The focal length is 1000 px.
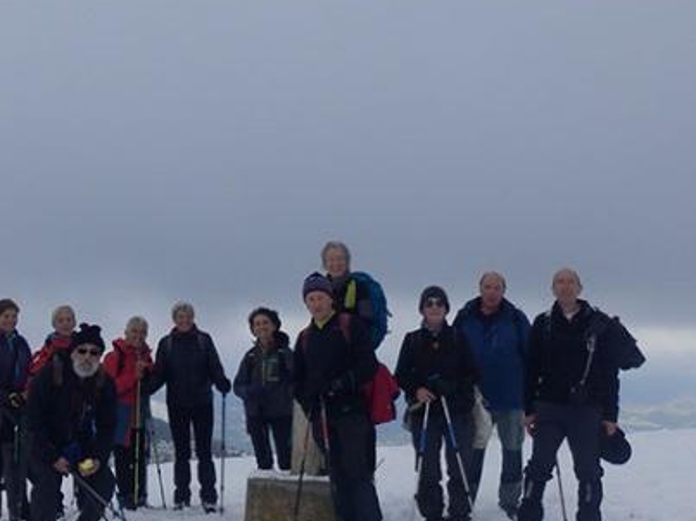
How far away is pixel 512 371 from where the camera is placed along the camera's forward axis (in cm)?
1074

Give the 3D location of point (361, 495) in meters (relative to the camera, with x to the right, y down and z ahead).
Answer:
(0.11, 2.21, 9.69)

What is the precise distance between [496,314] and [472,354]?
0.65 meters

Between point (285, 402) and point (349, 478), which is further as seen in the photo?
point (285, 402)

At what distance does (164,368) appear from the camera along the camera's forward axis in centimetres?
1239

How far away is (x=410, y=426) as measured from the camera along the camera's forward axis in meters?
10.8

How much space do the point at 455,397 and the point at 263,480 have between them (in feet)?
6.95

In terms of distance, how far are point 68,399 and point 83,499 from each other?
1068 mm

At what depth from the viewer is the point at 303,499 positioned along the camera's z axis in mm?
10219

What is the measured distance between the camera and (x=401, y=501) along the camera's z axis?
13.0 m

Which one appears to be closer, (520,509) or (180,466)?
(520,509)

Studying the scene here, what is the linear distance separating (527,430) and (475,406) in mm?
591

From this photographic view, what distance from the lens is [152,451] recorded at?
43.6 feet

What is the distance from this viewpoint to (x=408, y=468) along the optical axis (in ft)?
57.8

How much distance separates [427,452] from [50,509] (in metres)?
3.85

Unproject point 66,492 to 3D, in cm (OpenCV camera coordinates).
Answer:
(-360, 300, 1266)

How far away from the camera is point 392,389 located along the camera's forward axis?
10.1 m

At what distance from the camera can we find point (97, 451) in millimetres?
10512

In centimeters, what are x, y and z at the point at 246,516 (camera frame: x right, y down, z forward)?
(-106, 263, 1042)

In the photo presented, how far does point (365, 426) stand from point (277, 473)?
5.07ft
